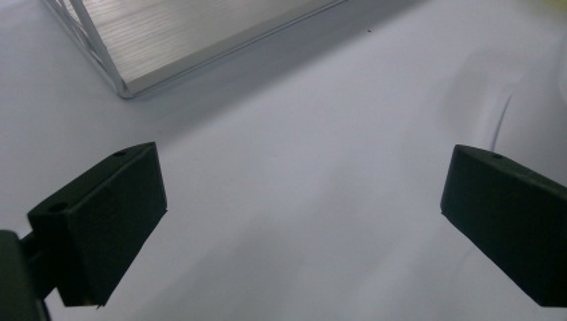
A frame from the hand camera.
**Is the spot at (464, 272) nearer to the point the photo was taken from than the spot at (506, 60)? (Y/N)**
Y

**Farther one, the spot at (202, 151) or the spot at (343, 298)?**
The spot at (202, 151)

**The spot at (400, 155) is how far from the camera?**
17.0 centimeters

